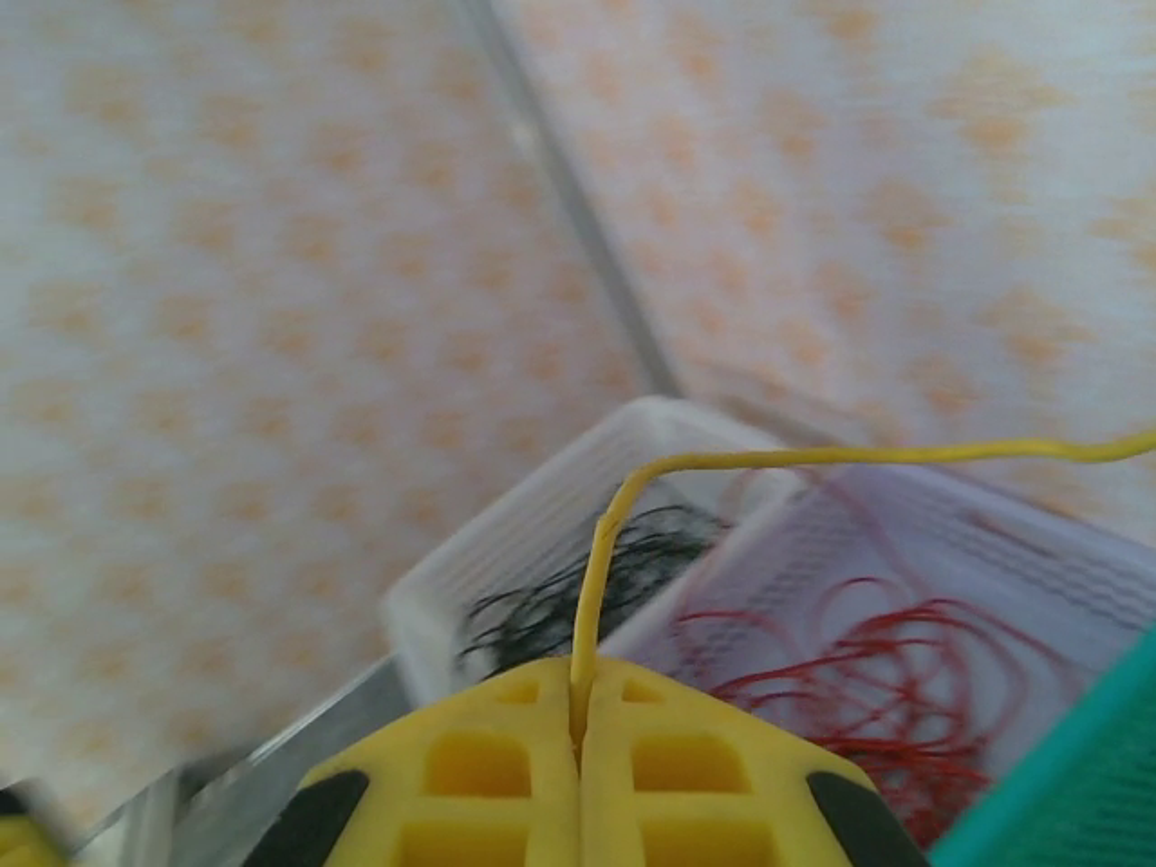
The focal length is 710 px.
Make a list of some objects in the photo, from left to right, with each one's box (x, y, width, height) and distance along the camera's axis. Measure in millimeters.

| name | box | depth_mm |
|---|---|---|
| white plastic basket | [381, 397, 421, 307] | 723 |
| black wire | [455, 504, 266, 172] | 701 |
| white plastic basket | [603, 468, 553, 309] | 445 |
| red wire | [672, 480, 410, 367] | 479 |
| green plastic basket | [932, 630, 224, 237] | 322 |

